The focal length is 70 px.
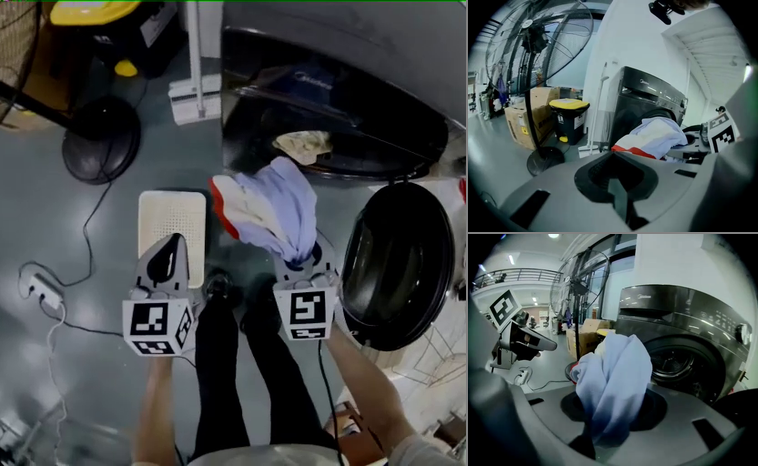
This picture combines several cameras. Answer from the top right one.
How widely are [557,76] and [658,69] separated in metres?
1.88

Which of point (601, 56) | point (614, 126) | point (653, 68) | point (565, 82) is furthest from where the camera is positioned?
point (565, 82)

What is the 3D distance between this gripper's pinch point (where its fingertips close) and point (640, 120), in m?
0.27

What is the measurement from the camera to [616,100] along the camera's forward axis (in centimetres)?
29.7

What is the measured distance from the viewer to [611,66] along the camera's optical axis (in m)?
0.84

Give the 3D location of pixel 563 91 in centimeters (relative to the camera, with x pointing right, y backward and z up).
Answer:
(-97.5, -114.1, 50.6)

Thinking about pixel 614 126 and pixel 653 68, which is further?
pixel 653 68

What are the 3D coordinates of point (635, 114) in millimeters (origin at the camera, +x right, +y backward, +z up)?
(114, -317, 11)

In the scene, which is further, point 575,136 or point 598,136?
point 598,136

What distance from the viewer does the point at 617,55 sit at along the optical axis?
0.80 metres

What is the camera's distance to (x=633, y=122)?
333 mm

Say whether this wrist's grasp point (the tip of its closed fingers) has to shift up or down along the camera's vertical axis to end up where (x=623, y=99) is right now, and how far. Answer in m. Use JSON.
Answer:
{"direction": "up", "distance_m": 0.127}

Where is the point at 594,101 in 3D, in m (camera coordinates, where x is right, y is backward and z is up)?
(-0.254, -0.965, 0.219)

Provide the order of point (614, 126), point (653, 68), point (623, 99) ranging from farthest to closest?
point (653, 68), point (614, 126), point (623, 99)

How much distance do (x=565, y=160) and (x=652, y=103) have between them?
91.0 centimetres

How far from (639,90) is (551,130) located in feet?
3.99

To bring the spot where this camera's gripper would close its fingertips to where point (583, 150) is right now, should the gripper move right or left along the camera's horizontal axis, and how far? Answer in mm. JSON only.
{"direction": "left", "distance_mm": 327}

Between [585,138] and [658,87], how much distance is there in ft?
3.52

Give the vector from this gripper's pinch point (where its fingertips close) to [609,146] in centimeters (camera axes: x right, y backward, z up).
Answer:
(-2.5, -26.1, -11.7)

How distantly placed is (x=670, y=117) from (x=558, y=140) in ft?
4.14

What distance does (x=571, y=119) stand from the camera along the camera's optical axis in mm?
679

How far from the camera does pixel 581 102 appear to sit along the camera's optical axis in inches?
32.18

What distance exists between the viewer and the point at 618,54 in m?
0.79

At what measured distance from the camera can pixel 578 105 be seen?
0.70 meters

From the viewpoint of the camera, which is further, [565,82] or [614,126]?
[565,82]

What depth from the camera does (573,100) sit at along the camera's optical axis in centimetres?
79.5

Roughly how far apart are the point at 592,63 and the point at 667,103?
3.243ft
